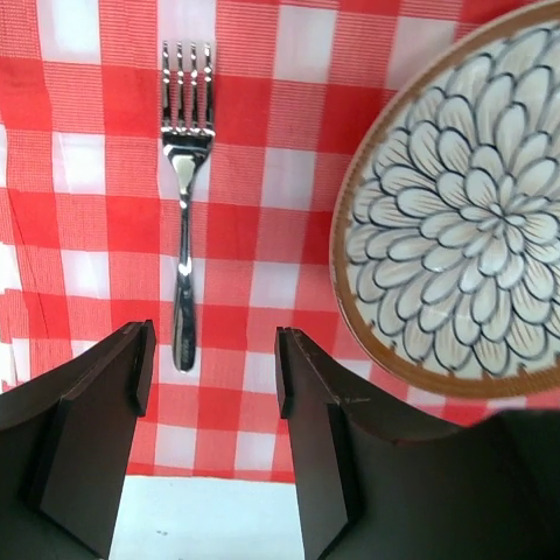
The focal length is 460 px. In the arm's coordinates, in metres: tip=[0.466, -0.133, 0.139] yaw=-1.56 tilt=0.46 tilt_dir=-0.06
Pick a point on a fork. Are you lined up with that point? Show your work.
Fork: pixel (187, 137)
Going straight down, the gripper lands at: (212, 229)
Error right in the image ~ -0.012 m
Error up in the image ~ 0.049 m
Image right, in the arm's axes = (cos(yaw), sin(yaw)) = (cos(-1.56), sin(-1.56)) = (0.011, -1.000)
Image up, in the arm's axes = (-sin(yaw), cos(yaw)) = (1.000, 0.011)
Move = error right * image right + error up * image up = -0.012 * (0.011, -1.000) + 0.049 * (1.000, 0.011) = (0.049, 0.013) m
Goal = tip + move = (0.466, -0.133) + (0.049, 0.013) = (0.515, -0.120) m
Length of the move = sqrt(0.049**2 + 0.013**2) = 0.051 m
Lined up (within 0.02 m)? 0.051 >= 0.02, so no
